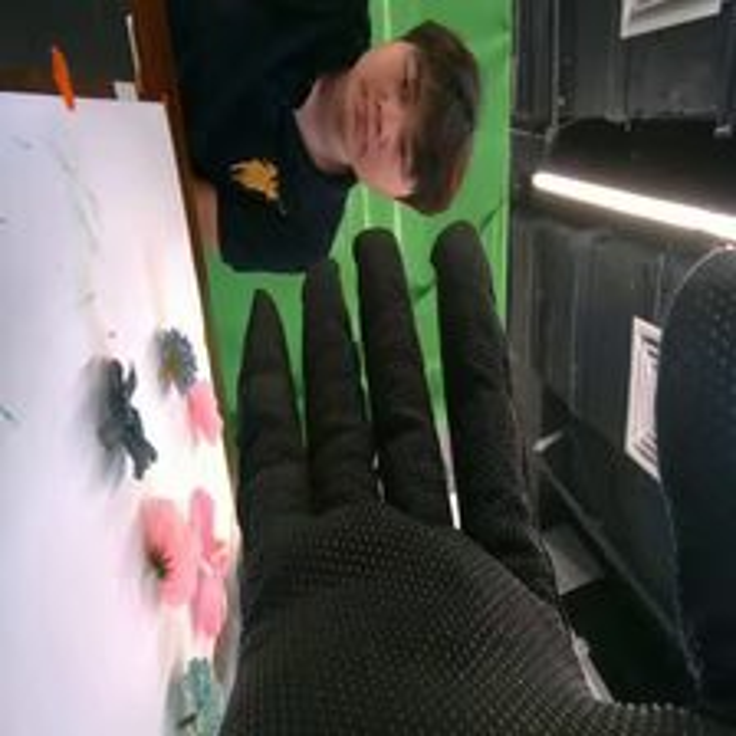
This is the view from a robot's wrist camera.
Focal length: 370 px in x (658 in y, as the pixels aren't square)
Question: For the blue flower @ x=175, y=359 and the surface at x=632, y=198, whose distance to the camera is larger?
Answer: the surface at x=632, y=198

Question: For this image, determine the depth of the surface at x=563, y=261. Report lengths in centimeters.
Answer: 252.1 cm

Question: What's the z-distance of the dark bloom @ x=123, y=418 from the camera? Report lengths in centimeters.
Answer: 22.7 cm

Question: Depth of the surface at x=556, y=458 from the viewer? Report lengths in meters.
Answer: 2.979 m

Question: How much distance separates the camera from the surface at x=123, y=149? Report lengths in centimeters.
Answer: 28.3 cm

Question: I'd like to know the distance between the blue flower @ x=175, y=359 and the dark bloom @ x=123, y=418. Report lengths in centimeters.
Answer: 8.5 cm

